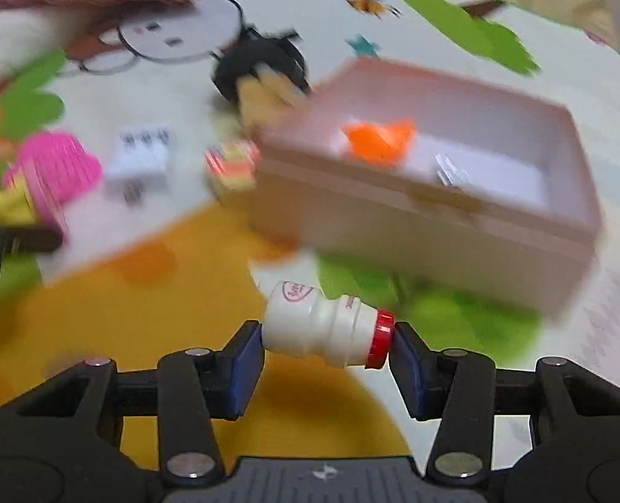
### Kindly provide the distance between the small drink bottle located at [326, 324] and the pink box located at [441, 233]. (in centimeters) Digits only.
12.1

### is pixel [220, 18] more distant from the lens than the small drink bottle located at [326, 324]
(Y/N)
Y

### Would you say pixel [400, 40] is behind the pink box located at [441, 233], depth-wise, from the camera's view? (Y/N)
Y

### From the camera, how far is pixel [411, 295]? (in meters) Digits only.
0.247

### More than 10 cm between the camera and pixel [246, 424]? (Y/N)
Y

